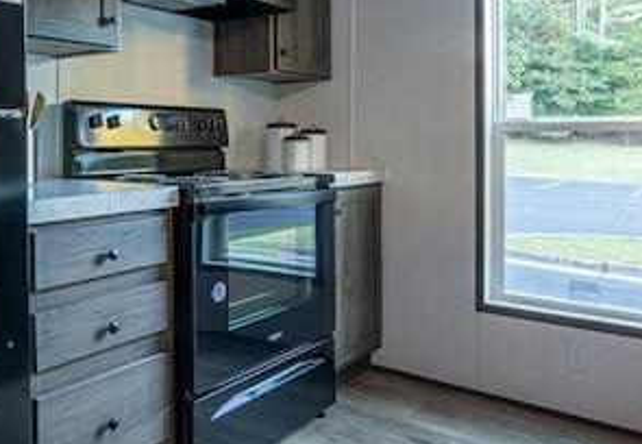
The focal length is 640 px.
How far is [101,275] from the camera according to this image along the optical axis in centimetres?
164

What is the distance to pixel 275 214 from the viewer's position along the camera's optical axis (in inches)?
87.2

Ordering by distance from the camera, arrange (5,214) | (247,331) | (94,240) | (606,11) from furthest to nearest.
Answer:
(606,11) > (247,331) > (94,240) > (5,214)

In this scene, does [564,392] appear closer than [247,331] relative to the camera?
No

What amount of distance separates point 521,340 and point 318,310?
0.84 m

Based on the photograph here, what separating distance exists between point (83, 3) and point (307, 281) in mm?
1254

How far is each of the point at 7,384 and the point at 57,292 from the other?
0.43 m

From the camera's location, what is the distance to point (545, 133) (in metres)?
2.64

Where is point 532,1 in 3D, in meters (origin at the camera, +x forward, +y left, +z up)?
(2.62, -0.84, 0.90)

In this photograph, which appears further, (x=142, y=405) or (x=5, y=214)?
(x=142, y=405)

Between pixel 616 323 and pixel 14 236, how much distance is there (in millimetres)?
2200

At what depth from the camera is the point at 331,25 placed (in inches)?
118

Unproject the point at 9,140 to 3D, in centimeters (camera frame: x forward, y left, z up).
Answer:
(106, 55, 14)

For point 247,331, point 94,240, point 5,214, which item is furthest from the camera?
point 247,331

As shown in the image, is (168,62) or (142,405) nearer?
(142,405)

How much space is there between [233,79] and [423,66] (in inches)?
33.9

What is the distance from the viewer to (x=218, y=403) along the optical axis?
2.01 metres

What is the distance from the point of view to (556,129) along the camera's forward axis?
2620 millimetres

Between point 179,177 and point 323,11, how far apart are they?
1.22m

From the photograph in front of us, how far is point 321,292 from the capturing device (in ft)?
8.17

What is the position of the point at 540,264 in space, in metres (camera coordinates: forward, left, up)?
(2.72, -0.86, -0.15)

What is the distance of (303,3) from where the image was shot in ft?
9.25

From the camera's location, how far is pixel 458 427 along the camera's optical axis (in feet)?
8.33
